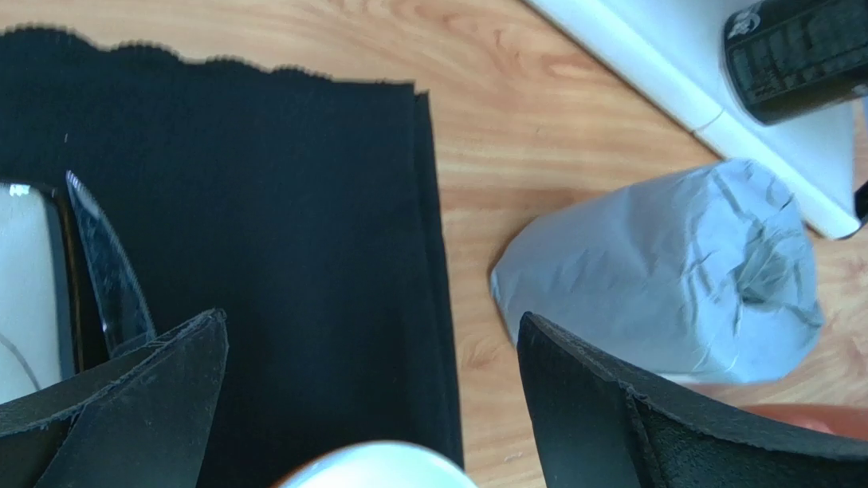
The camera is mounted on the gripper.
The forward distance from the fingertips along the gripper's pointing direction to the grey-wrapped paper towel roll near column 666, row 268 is 5.2cm.
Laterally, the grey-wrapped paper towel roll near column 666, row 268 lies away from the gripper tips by 12.0cm to the right.
